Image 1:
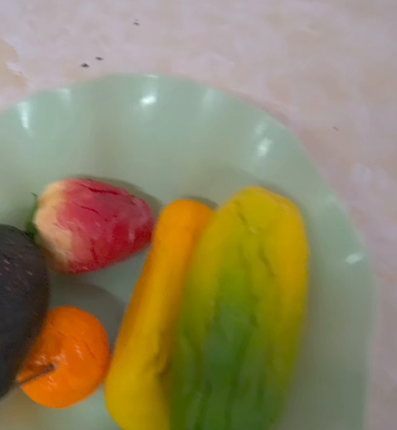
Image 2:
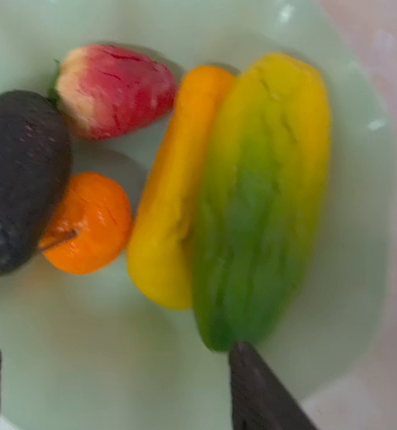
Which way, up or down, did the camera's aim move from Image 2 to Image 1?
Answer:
up
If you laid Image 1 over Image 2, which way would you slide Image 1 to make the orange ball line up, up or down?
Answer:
up
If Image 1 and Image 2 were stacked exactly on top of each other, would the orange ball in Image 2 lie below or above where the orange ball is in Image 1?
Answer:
above
